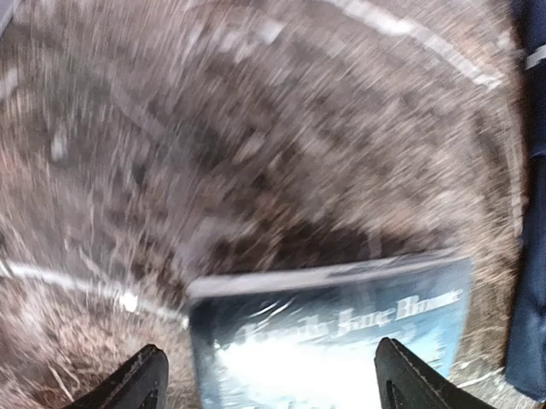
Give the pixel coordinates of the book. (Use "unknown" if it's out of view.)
(333, 332)
